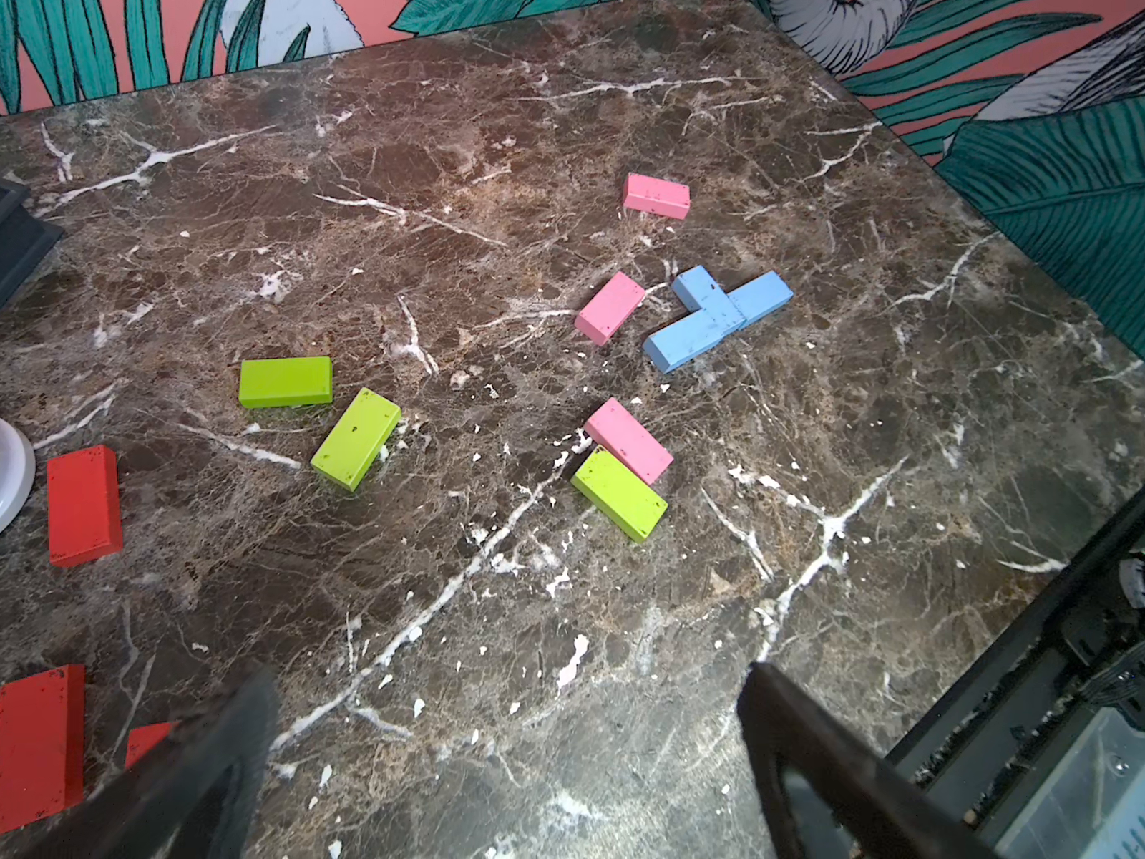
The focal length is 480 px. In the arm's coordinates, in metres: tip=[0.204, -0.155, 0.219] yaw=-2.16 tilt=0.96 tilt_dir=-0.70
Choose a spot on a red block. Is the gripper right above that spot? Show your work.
Red block: pixel (37, 767)
Where the gripper would land: (452, 685)
Offset right in the image ≈ -0.197 m
Offset up in the image ≈ -0.032 m
Image right, in the arm's axes = (cos(yaw), sin(yaw)) = (cos(-2.16), sin(-2.16)) = (-0.556, -0.831)
Image up, in the arm's axes = (-sin(yaw), cos(yaw)) = (0.831, -0.556)
Move = offset right × image right + offset up × image up = -0.197 × (-0.556, -0.831) + (-0.032) × (0.831, -0.556) = (0.083, 0.181) m
Goal = tip + move = (0.204, -0.155) + (0.083, 0.181) = (0.287, 0.026) m
Length of the move = √(0.083² + 0.181²) = 0.199 m
Lined up (within 0.02 m)? 0.199 ≥ 0.02, so no
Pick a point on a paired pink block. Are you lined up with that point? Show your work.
Paired pink block: pixel (614, 427)
Where the gripper would land: (452, 685)
Offset right in the image ≈ 0.108 m
Offset up in the image ≈ 0.153 m
Image right, in the arm's axes = (cos(yaw), sin(yaw)) = (cos(-2.16), sin(-2.16)) = (-0.556, -0.831)
Image up, in the arm's axes = (-sin(yaw), cos(yaw)) = (0.831, -0.556)
Move = offset right × image right + offset up × image up = 0.108 × (-0.556, -0.831) + 0.153 × (0.831, -0.556) = (0.067, -0.175) m
Goal = tip + move = (0.204, -0.155) + (0.067, -0.175) = (0.271, -0.330) m
Length of the move = √(0.067² + (-0.175)²) = 0.187 m
Lined up (within 0.02 m)? 0.187 ≥ 0.02, so no
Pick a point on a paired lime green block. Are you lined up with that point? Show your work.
Paired lime green block: pixel (347, 452)
Where the gripper would land: (452, 685)
Offset right in the image ≈ -0.075 m
Offset up in the image ≈ 0.127 m
Image right, in the arm's axes = (cos(yaw), sin(yaw)) = (cos(-2.16), sin(-2.16)) = (-0.556, -0.831)
Image up, in the arm's axes = (-sin(yaw), cos(yaw)) = (0.831, -0.556)
Move = offset right × image right + offset up × image up = -0.075 × (-0.556, -0.831) + 0.127 × (0.831, -0.556) = (0.147, -0.008) m
Goal = tip + move = (0.204, -0.155) + (0.147, -0.008) = (0.351, -0.163) m
Length of the move = √(0.147² + (-0.008)²) = 0.147 m
Lined up (within 0.02 m)? 0.147 ≥ 0.02, so no
